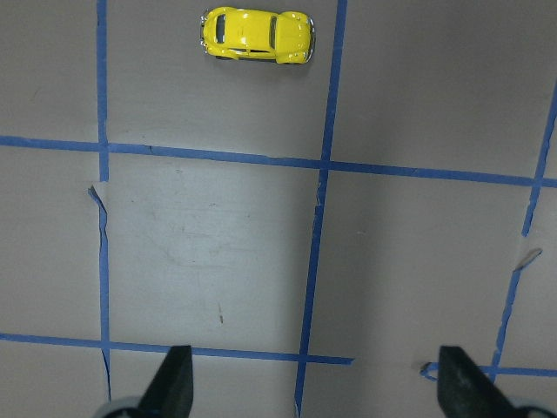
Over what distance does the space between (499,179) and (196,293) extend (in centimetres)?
37.1

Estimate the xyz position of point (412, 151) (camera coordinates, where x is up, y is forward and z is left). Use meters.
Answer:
(0.065, 0.445, -0.145)

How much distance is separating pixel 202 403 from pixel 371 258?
283mm

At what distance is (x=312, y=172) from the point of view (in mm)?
449

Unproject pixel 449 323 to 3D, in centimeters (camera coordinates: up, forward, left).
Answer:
(-13.8, 49.4, -20.6)

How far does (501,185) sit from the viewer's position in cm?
45.6

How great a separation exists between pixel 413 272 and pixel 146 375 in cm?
35.2

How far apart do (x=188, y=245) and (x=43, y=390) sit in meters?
0.270

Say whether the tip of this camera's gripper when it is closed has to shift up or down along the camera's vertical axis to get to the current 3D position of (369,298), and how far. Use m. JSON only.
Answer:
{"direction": "down", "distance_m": 0.048}

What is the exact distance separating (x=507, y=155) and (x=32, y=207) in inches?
21.03

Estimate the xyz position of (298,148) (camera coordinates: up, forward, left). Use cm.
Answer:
(6.8, 44.3, -2.0)

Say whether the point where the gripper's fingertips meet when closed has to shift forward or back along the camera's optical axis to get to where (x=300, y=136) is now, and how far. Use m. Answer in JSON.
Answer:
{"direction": "forward", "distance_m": 0.279}

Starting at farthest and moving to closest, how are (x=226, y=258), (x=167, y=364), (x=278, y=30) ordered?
1. (x=226, y=258)
2. (x=278, y=30)
3. (x=167, y=364)

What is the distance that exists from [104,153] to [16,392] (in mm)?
331

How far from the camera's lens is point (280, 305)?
0.485m

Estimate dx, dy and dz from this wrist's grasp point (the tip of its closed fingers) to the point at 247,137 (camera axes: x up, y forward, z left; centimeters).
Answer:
(13.7, 27.9, 4.9)

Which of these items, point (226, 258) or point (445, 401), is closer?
point (445, 401)

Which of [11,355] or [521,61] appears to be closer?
[521,61]

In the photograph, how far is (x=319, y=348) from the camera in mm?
499

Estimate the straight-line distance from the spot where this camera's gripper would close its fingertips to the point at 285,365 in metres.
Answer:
0.369

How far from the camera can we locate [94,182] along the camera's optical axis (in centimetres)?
44.7

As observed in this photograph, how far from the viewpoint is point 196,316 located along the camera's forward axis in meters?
0.486

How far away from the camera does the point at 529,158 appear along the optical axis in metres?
0.449

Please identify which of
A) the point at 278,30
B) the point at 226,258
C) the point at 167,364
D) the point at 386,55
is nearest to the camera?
the point at 167,364

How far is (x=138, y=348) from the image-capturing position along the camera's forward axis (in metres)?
0.495

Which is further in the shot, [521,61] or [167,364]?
[521,61]

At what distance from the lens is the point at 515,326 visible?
49.7 centimetres
